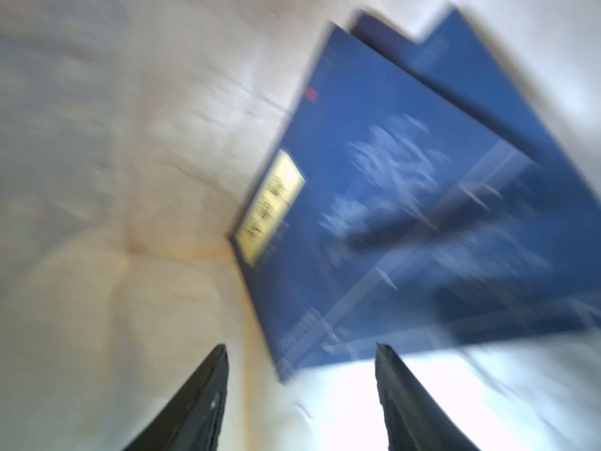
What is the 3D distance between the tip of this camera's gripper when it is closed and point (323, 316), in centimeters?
6.4

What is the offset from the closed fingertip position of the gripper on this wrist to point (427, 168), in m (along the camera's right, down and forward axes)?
(0.054, -0.072, 0.015)

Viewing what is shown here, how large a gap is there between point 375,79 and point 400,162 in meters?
0.043

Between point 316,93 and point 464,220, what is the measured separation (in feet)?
0.353

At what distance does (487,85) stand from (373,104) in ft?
0.158

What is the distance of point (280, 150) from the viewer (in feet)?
0.599

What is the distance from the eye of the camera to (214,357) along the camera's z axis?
0.086 meters

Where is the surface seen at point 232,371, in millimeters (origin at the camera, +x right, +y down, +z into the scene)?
(-53, 105, 199)

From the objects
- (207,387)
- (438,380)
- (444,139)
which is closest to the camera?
(207,387)

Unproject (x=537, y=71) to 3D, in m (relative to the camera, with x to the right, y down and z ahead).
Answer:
(0.086, -0.052, 0.089)

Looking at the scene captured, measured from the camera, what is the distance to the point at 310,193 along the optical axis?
0.163 metres

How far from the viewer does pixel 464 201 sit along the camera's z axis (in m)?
0.103

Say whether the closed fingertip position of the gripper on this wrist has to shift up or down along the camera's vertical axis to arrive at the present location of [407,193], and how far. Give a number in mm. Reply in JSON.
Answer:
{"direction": "up", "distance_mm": 63}

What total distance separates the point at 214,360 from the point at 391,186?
0.102 metres

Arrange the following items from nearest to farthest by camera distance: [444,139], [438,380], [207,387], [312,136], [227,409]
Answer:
1. [207,387]
2. [444,139]
3. [438,380]
4. [312,136]
5. [227,409]

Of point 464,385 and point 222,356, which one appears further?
point 464,385

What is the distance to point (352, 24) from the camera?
0.464 feet

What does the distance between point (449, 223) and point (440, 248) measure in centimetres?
1.1

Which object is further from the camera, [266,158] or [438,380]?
[266,158]

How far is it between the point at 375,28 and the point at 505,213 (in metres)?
0.106

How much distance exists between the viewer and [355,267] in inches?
5.60

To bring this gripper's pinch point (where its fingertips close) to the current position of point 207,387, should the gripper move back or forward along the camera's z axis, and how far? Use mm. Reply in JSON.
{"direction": "back", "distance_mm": 19}

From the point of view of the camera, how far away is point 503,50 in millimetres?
96

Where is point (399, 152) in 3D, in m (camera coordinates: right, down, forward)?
(0.047, -0.033, 0.119)

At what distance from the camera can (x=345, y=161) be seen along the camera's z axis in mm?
141

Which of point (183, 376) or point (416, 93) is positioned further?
point (183, 376)

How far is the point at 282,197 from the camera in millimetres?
182
